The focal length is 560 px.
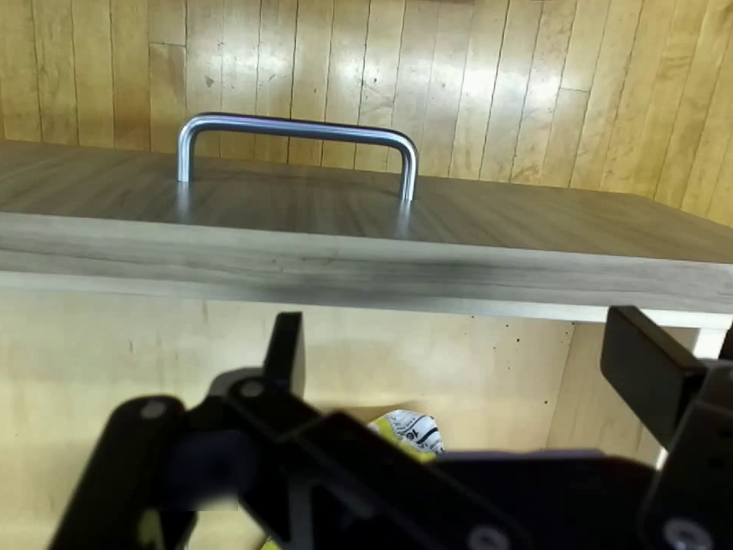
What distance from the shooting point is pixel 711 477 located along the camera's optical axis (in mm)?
85

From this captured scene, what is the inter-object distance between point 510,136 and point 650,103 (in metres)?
0.262

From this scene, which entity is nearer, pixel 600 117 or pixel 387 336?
pixel 387 336

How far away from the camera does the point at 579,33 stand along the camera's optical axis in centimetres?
98.5

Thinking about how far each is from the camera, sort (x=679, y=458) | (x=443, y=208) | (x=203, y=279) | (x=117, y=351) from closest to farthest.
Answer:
(x=679, y=458)
(x=203, y=279)
(x=443, y=208)
(x=117, y=351)

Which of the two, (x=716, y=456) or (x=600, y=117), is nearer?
(x=716, y=456)

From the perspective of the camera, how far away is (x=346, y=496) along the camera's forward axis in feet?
0.274

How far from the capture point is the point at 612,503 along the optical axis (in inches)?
3.47

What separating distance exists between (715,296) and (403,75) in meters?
0.856

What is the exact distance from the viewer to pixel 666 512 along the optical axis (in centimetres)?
7.6

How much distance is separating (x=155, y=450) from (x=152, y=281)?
0.091 metres

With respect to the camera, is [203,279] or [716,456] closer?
[716,456]

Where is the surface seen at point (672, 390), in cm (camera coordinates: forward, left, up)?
(13.1, -7.0, -2.7)

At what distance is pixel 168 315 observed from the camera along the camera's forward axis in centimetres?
32.5

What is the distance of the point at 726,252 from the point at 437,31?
2.792 ft

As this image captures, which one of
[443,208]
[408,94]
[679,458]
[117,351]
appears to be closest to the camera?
[679,458]

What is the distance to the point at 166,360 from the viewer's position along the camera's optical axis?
335 millimetres

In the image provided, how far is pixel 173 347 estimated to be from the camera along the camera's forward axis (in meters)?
0.334

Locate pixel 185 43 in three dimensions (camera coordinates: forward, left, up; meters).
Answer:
(0.912, 0.299, 0.381)

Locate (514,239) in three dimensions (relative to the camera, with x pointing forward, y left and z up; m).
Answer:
(0.195, -0.051, 0.012)

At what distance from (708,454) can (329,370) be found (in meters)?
0.265

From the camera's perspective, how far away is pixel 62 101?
0.912m

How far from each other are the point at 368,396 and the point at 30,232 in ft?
0.755
